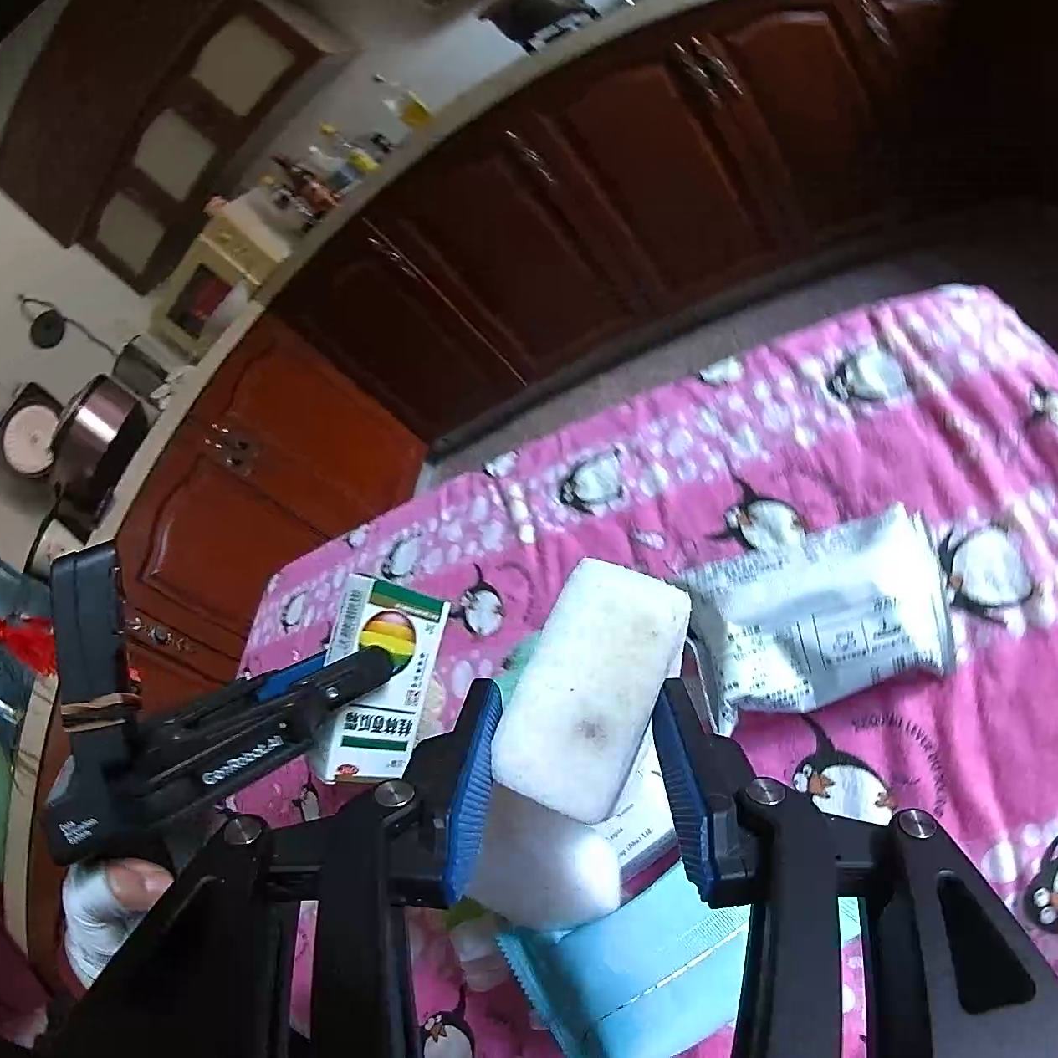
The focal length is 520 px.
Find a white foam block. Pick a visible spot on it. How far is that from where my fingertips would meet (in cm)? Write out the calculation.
Where the fingertips would meet: at (570, 707), depth ≈ 12.9 cm
White foam block: at (579, 712), depth ≈ 10.8 cm
Forward = object depth - fingertip depth = 10.8 - 12.9 = -2.1 cm
Right of the fingertips ≈ 0.2 cm
Down from the fingertips ≈ -0.5 cm
Total distance = √(forward² + right² + down²) = √((-2.1)² + 0.2² + (-0.5)²) = 2.2 cm
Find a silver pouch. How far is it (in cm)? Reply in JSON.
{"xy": [802, 626], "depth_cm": 18.4}
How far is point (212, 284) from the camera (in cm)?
112.1
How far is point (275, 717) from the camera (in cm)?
15.3
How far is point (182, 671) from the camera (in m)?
0.731
